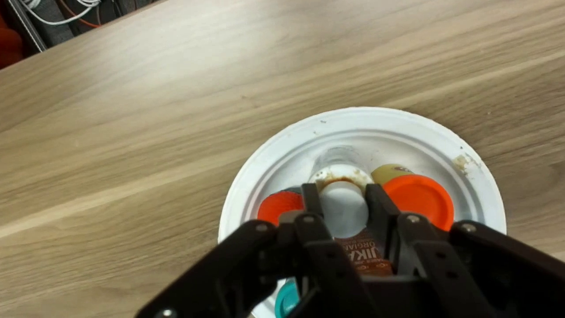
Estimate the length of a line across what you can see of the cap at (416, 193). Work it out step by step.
Physical size ~ 4.4 cm
Edge pixels: (388, 181), (453, 211)
Size in pixels = sqrt((453 - 388)**2 + (211 - 181)**2) = 72 px
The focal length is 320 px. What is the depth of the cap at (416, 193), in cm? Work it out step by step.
Depth = focal length * physical size / size in pixels = 320 * 4.4 / 72 = 19.6 cm
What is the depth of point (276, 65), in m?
0.239
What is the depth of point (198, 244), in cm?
28.9
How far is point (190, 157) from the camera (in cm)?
26.6
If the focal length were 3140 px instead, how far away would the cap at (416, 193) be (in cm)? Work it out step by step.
Depth = focal length * physical size / size in pixels = 3140 * 4.4 / 72 = 191.9 cm
